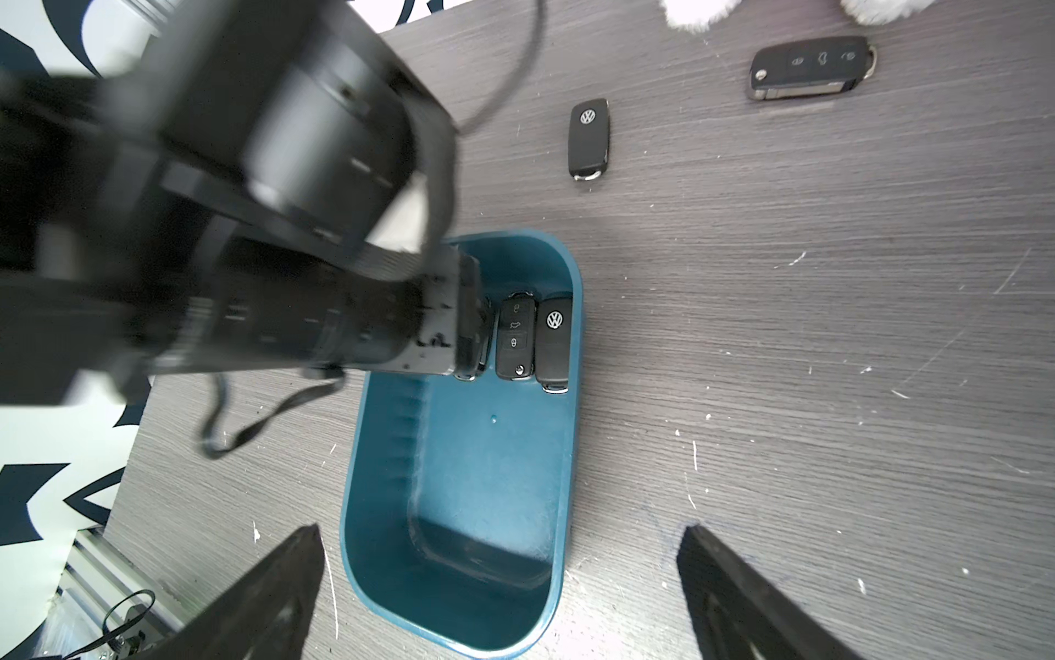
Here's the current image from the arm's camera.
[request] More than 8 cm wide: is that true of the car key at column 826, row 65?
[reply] No
